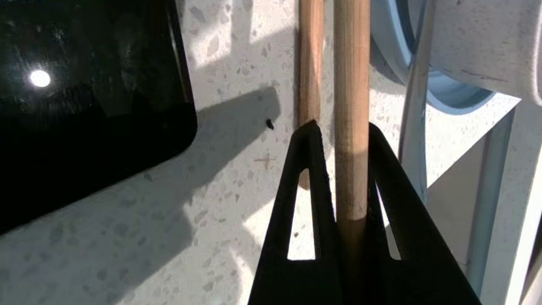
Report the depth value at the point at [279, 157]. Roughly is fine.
About 14 cm.
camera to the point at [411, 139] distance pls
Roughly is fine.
It's 13 cm away.
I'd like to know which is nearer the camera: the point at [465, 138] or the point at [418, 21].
That would be the point at [418, 21].
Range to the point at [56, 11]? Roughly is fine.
It's roughly 8 cm from the lens.
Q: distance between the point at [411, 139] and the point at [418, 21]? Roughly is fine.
4 cm
